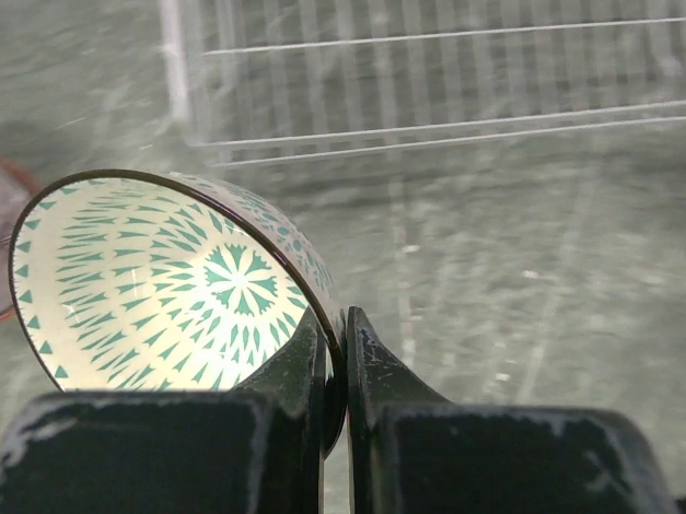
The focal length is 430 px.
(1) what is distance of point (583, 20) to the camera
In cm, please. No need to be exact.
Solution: About 39 cm.
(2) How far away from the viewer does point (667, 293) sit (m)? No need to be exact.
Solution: Point (667, 293) sits about 0.40 m away.
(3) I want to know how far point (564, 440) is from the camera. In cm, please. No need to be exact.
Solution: 3 cm or so.
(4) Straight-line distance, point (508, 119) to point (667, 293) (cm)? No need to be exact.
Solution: roughly 22 cm
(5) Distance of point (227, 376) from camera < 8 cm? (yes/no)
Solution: no
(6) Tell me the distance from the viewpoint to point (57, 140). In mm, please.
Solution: Its depth is about 340 mm.
